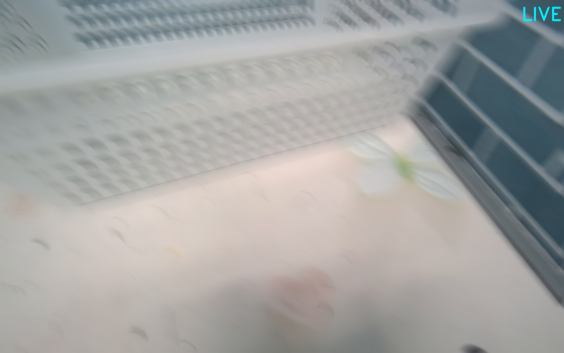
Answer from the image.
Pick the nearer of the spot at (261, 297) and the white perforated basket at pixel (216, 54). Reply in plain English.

Looking at the spot at (261, 297) and the white perforated basket at pixel (216, 54), what sits nearer the lens is the white perforated basket at pixel (216, 54).

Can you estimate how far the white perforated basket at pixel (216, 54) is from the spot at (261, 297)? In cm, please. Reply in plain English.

The 3D distance between the spot at (261, 297) and the white perforated basket at pixel (216, 54) comes to 12.2 cm.

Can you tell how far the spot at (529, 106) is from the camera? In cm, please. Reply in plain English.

The spot at (529, 106) is at a depth of 22.3 cm.

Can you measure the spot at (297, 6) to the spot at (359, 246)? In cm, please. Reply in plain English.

The 3D distance between the spot at (297, 6) and the spot at (359, 246) comes to 30.1 cm.

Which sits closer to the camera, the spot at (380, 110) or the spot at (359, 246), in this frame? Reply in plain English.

Checking the spot at (380, 110) against the spot at (359, 246), the one with less depth is the spot at (359, 246).

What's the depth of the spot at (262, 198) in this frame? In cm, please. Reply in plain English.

From the lens, the spot at (262, 198) is about 21.5 cm away.

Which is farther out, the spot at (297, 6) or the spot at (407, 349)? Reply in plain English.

Between the spot at (297, 6) and the spot at (407, 349), the greater distance from the camera belongs to the spot at (297, 6).

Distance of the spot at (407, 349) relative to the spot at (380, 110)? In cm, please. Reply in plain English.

The spot at (380, 110) and the spot at (407, 349) sit about 16.3 cm from each other.

